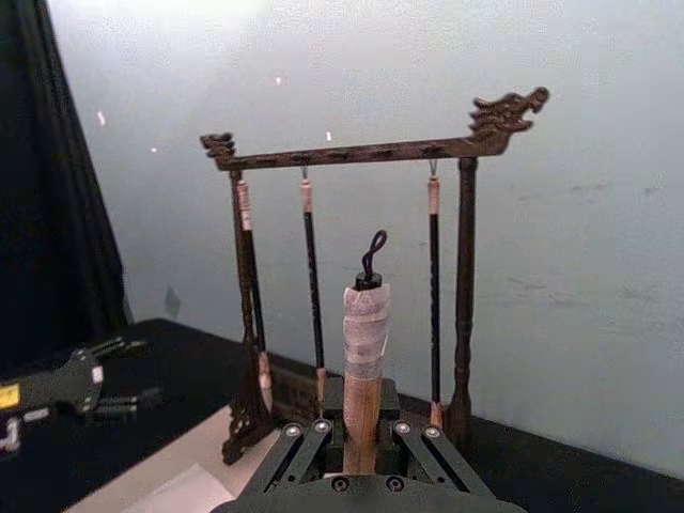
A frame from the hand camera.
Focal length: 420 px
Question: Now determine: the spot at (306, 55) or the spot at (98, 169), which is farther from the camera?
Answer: The spot at (98, 169), I'd say.

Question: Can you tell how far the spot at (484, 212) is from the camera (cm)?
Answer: Around 47 centimeters.

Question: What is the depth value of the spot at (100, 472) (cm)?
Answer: 49 centimeters, roughly.

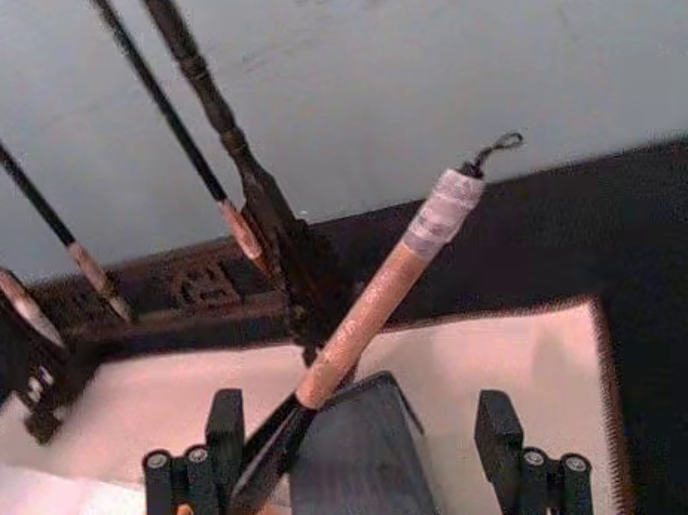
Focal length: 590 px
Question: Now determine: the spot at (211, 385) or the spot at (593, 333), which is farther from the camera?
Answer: The spot at (211, 385), I'd say.

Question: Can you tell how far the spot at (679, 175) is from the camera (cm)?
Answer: Around 38 centimeters.

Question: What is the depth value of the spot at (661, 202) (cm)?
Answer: 37 centimeters, roughly.

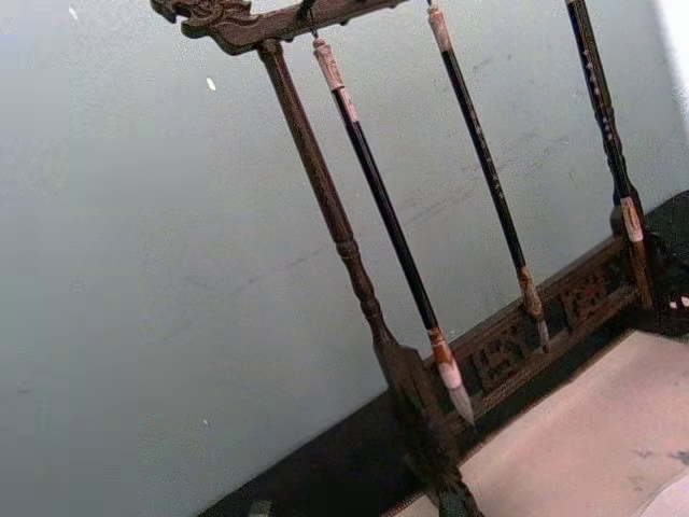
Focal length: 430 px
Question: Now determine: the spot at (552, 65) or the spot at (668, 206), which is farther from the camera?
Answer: The spot at (668, 206), I'd say.

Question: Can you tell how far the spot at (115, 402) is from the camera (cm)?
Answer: Around 37 centimeters.

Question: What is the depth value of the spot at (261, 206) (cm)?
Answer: 40 centimeters, roughly.

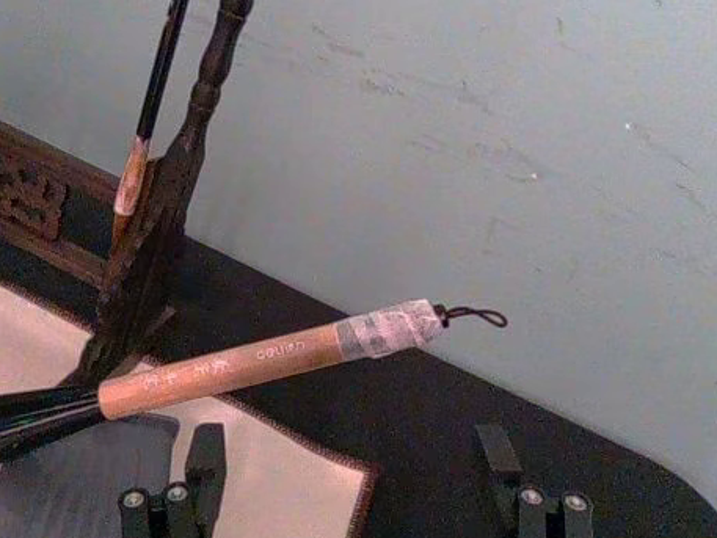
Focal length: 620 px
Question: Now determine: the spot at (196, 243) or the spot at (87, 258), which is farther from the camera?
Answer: The spot at (196, 243), I'd say.

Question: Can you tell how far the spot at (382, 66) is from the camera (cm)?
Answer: Around 41 centimeters.

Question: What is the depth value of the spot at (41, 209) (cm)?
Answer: 30 centimeters, roughly.

